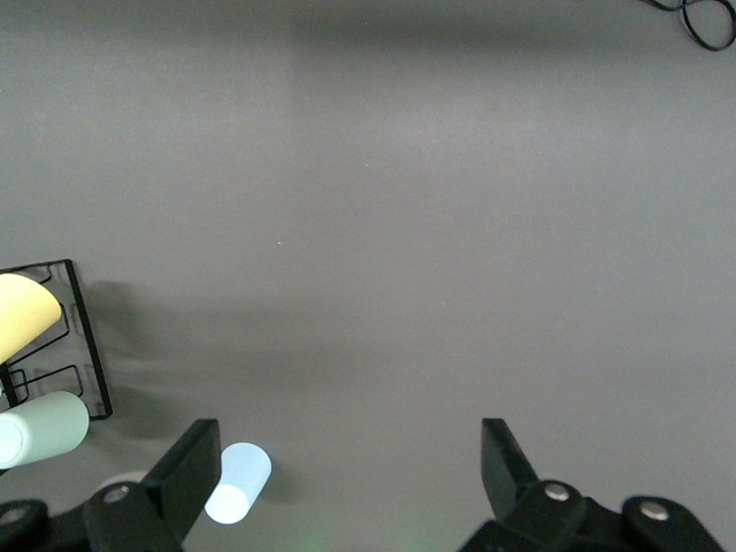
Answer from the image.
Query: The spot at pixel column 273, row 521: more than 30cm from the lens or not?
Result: Yes.
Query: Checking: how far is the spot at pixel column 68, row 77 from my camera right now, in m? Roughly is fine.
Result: The spot at pixel column 68, row 77 sits 0.53m from the camera.
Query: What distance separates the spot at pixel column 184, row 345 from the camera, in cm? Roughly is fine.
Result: The camera is separated from the spot at pixel column 184, row 345 by 60cm.
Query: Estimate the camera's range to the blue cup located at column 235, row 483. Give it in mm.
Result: Measured from the camera, the blue cup located at column 235, row 483 is 564mm away.
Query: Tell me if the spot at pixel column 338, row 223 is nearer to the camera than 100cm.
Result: Yes.
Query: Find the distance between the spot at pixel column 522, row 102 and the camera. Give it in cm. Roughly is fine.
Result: The distance between the lens and the spot at pixel column 522, row 102 is 53cm.
